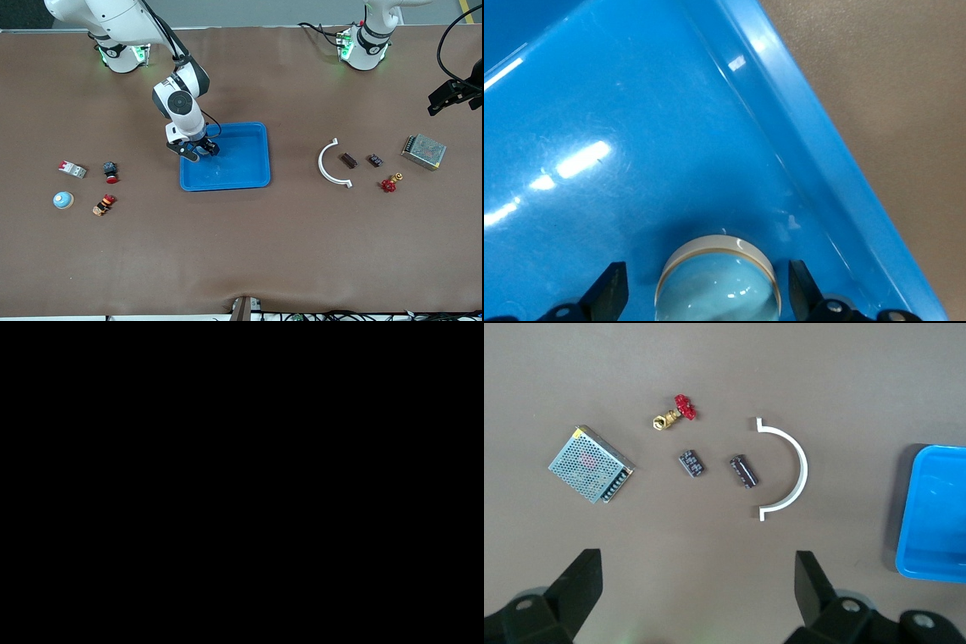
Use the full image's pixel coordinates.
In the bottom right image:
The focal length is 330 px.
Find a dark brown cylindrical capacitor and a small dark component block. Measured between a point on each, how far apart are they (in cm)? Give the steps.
Dark brown cylindrical capacitor: pixel (743, 470), depth ≈ 61.2 cm
Small dark component block: pixel (692, 463), depth ≈ 61.6 cm
Difference in the image plane ≈ 9.7 cm
Depth difference = 61.6 - 61.2 = 0.4 cm
Distance = sqrt(difference in the image plane^2 + depth difference^2) = sqrt(9.7^2 + 0.4^2) = 9.7 cm
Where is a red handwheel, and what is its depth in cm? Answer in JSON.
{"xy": [689, 412], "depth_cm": 58.8}
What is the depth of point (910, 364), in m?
0.602
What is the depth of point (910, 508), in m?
0.609
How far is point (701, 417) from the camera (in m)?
0.626
